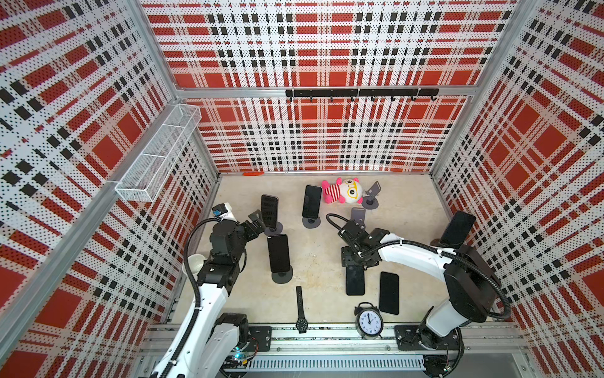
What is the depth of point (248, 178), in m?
1.24
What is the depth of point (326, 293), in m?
0.85
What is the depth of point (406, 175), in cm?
126.1
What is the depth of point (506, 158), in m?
0.81
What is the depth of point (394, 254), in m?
0.57
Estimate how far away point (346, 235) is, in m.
0.69
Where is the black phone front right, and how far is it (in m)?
(388, 284), 0.855 m
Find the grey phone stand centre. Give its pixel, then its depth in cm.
(358, 213), 96.1 cm
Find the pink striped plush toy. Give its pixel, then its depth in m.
(350, 191), 1.058 m
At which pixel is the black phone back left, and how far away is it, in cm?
(270, 203), 92.4 cm
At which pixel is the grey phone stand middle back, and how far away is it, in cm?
(308, 222), 103.8 cm
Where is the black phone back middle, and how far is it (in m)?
(312, 196), 0.946 m
